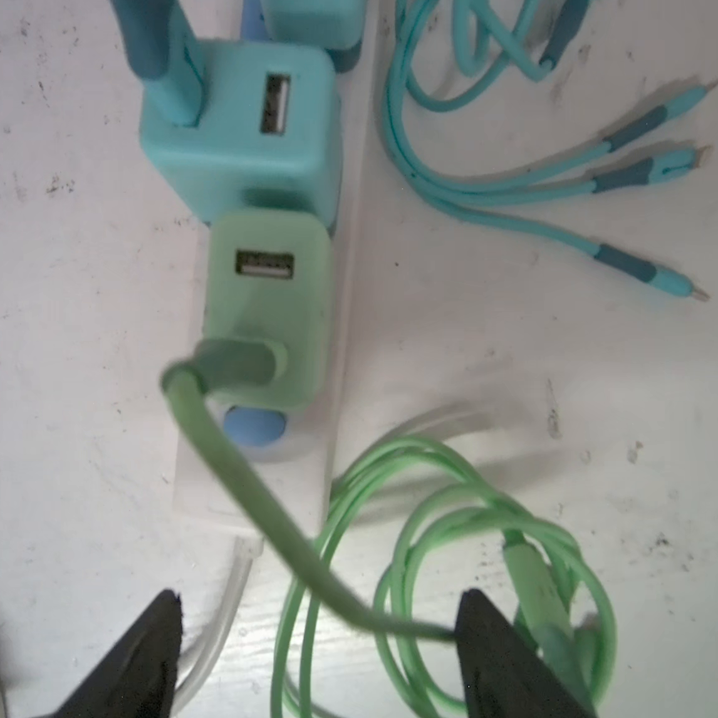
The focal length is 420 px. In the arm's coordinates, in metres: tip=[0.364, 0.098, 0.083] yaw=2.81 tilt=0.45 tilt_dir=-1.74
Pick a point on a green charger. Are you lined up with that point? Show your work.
Green charger: at (268, 305)
Going straight down, the gripper lands at: (328, 528)
Offset right in the image ≈ -0.010 m
Offset up in the image ≈ 0.063 m
Image right, in the arm's axes = (cos(yaw), sin(yaw)) = (cos(2.81), sin(2.81)) = (-0.946, 0.326)
Image up, in the arm's axes = (-sin(yaw), cos(yaw)) = (-0.326, -0.946)
Move = offset right × image right + offset up × image up = -0.010 × (-0.946, 0.326) + 0.063 × (-0.326, -0.946) = (-0.011, -0.063) m
Target = tip + move = (0.364, 0.098) + (-0.011, -0.063) = (0.353, 0.035) m
Distance to move = √((-0.011)² + (-0.063)²) = 0.064 m
Lined up (within 0.02 m)? 0.064 ≥ 0.02, so no
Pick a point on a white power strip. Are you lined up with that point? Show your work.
White power strip: at (204, 500)
Going straight down, the gripper lands at: (328, 528)
Offset right in the image ≈ -0.041 m
Offset up in the image ≈ 0.008 m
Image right, in the arm's axes = (cos(yaw), sin(yaw)) = (cos(2.81), sin(2.81)) = (-0.946, 0.326)
Image up, in the arm's axes = (-sin(yaw), cos(yaw)) = (-0.326, -0.946)
Move = offset right × image right + offset up × image up = -0.041 × (-0.946, 0.326) + 0.008 × (-0.326, -0.946) = (0.036, -0.021) m
Target = tip + move = (0.364, 0.098) + (0.036, -0.021) = (0.400, 0.077) m
Distance to move = √(0.036² + (-0.021)²) = 0.042 m
Lined up (within 0.02 m)? 0.042 ≥ 0.02, so no
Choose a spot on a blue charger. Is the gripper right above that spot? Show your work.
Blue charger: at (242, 130)
Going straight down, the gripper lands at: (328, 528)
Offset right in the image ≈ -0.015 m
Offset up in the image ≈ 0.095 m
Image right, in the arm's axes = (cos(yaw), sin(yaw)) = (cos(2.81), sin(2.81)) = (-0.946, 0.326)
Image up, in the arm's axes = (-sin(yaw), cos(yaw)) = (-0.326, -0.946)
Move = offset right × image right + offset up × image up = -0.015 × (-0.946, 0.326) + 0.095 × (-0.326, -0.946) = (-0.017, -0.095) m
Target = tip + move = (0.364, 0.098) + (-0.017, -0.095) = (0.347, 0.003) m
Distance to move = √((-0.017)² + (-0.095)²) = 0.097 m
Lined up (within 0.02 m)? 0.097 ≥ 0.02, so no
